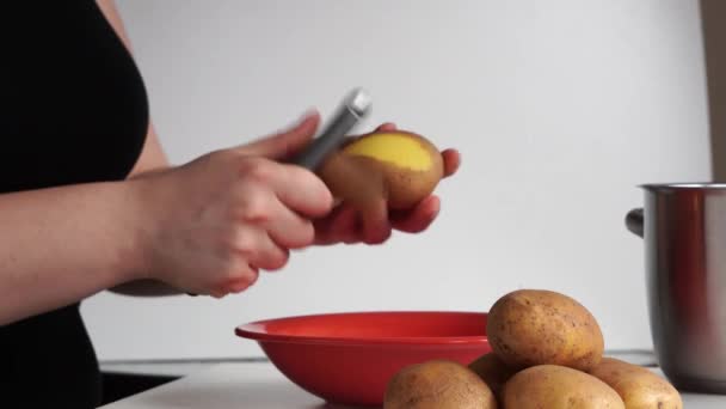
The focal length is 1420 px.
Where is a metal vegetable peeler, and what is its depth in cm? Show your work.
Position in the image: (336, 129)
Edges: (303, 166), (367, 92)
Apparent size = sqrt((367 - 303)^2 + (166 - 92)^2) = 98 px
Physical size: about 7.8 cm
Distance = focal length * physical size / apparent size = 1420 * 7.8 / 98 = 113.0 cm
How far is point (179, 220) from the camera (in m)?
1.147
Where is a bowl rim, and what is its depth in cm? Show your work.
Position in the image: (313, 339)
Edges: (234, 331), (485, 334)
Apparent size = sqrt((485 - 234)^2 + (334 - 331)^2) = 251 px
Physical size: about 20.5 cm
Distance = focal length * physical size / apparent size = 1420 * 20.5 / 251 = 116.0 cm
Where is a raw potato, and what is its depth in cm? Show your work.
Position in the image: (543, 330)
Edges: (487, 318), (603, 343)
Apparent size = sqrt((603 - 487)^2 + (343 - 318)^2) = 119 px
Physical size: about 8.4 cm
Distance = focal length * physical size / apparent size = 1420 * 8.4 / 119 = 100.2 cm
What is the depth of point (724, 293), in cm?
115.2
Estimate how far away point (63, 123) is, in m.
1.393
